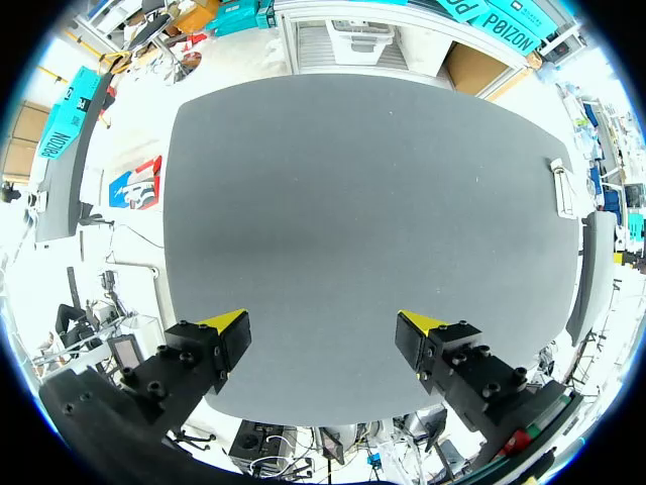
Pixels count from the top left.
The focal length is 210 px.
<question>If I'm looking through this camera, how far away is the point at (412,284), in m? Number only.</question>
<answer>0.320</answer>
<question>At what distance from the camera does the point at (290,313) appear, in m? Number only.</question>
<answer>0.323</answer>
<question>The point at (489,327) — depth, in m? Number only.</question>
<answer>0.323</answer>
<question>Camera-to-point at (323,176) range, in m? Number only.</question>
<answer>0.315</answer>
<question>what depth is the point at (406,270) at
I need it in m. Number only.</question>
<answer>0.319</answer>
<question>Between the point at (323,176) and the point at (290,313), how far is it, in m? Number only.</question>
<answer>0.220</answer>
<question>For this image, determine the depth of the point at (236,293). I need it in m. Number only.</question>
<answer>0.323</answer>
